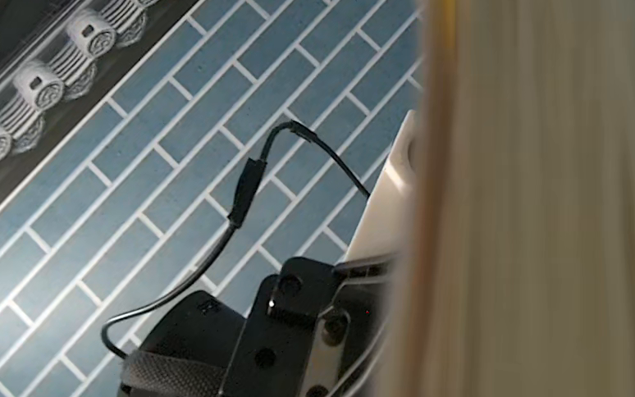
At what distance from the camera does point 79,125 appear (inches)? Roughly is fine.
28
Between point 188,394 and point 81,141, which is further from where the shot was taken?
point 81,141
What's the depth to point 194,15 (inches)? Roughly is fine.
28
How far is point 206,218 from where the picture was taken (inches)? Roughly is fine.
27
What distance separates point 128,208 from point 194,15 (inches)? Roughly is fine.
9
